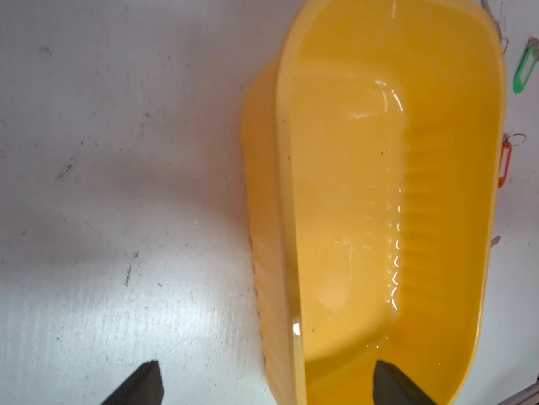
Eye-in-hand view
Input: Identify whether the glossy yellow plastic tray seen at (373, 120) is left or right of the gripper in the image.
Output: right
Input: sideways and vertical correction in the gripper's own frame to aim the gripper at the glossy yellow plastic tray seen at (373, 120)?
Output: 0.079 m right, then 0.066 m up
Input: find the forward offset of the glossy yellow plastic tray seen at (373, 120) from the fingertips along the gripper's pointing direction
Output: 0.144 m
